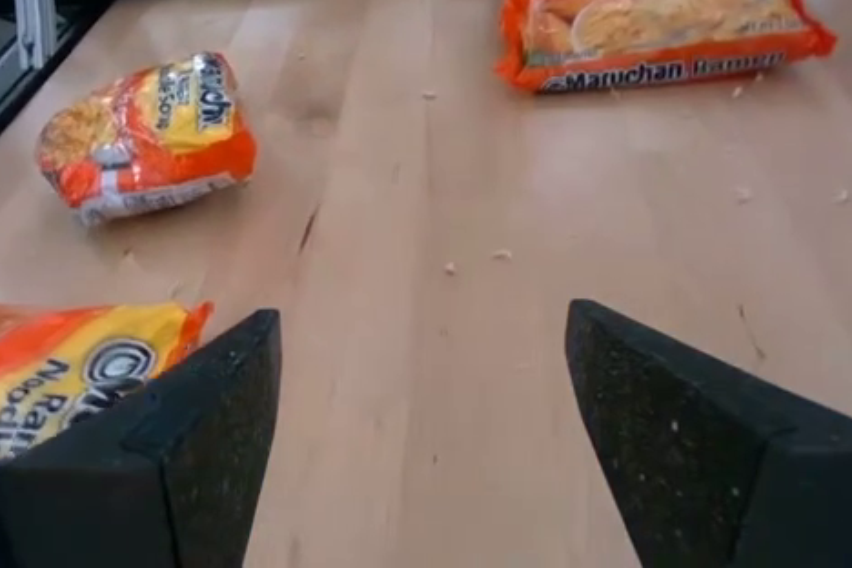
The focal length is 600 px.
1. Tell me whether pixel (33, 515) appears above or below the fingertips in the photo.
In the photo, pixel (33, 515) is below the fingertips.
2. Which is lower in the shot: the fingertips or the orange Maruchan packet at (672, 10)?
In the shot, the fingertips appear lower than the orange Maruchan packet at (672, 10).
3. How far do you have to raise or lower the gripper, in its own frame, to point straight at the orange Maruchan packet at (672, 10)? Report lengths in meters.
It's 0.060 meters up.
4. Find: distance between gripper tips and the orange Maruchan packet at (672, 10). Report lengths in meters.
That's about 0.254 meters.
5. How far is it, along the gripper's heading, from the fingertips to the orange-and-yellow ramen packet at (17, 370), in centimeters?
It's 6.3 centimeters.
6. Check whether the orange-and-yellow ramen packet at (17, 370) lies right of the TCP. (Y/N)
N.
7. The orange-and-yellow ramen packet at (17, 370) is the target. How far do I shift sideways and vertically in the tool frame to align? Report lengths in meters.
It's 0.119 meters left and 0.048 meters down.
